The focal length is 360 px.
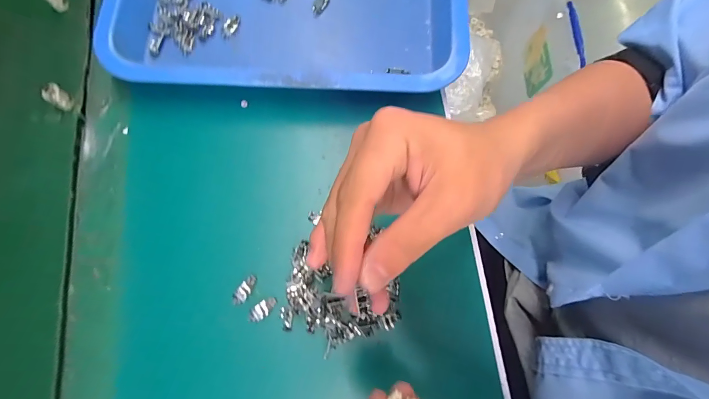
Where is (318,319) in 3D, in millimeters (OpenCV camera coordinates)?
(-29, 98, 293)

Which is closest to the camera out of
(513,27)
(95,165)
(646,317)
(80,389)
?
(646,317)

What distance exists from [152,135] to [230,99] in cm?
8.1

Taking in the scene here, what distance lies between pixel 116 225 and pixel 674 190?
0.44 m

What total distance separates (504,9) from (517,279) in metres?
0.85

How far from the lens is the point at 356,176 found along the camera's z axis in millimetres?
170

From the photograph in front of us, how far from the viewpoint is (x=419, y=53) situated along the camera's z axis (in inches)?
14.34

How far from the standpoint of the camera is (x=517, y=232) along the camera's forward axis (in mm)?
446

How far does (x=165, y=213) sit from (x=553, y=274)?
0.38 meters

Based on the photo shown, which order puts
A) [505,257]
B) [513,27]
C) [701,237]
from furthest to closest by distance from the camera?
[513,27]
[505,257]
[701,237]

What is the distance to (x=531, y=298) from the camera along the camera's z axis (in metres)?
0.40

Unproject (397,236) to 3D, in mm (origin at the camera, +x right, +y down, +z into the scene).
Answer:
(20, 18, 172)

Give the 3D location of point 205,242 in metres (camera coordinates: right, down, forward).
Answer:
(-0.149, 0.043, 0.359)

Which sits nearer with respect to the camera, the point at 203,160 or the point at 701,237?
the point at 701,237

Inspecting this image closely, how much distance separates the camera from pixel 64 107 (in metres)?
0.34

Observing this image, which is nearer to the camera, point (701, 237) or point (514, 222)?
point (701, 237)

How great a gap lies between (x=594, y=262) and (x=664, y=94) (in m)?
0.14

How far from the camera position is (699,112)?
22.4 cm

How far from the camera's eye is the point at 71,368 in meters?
0.29

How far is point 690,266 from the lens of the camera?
0.20 metres

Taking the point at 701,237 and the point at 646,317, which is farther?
the point at 646,317

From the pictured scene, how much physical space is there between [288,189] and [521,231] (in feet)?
0.94

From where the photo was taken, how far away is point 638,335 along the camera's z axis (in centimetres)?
25.2
